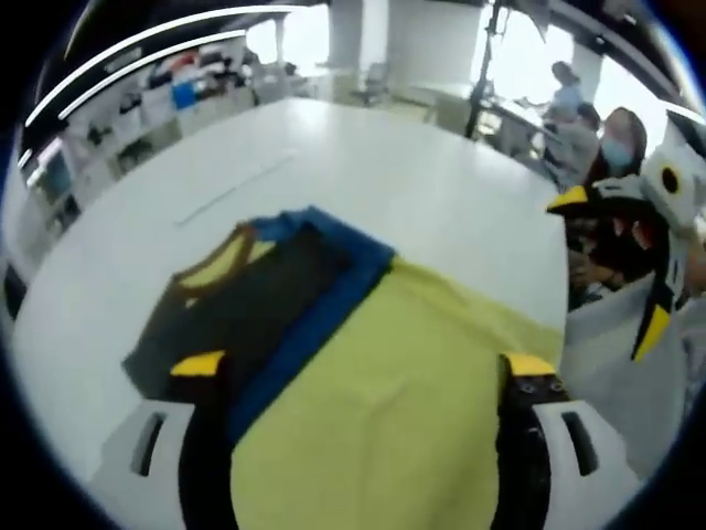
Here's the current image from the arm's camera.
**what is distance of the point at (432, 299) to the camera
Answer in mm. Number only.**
243

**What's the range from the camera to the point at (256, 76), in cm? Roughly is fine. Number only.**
165

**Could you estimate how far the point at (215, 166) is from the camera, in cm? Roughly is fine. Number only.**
44

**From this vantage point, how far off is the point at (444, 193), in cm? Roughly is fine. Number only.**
39

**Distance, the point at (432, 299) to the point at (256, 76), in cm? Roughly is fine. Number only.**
260

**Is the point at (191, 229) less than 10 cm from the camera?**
No

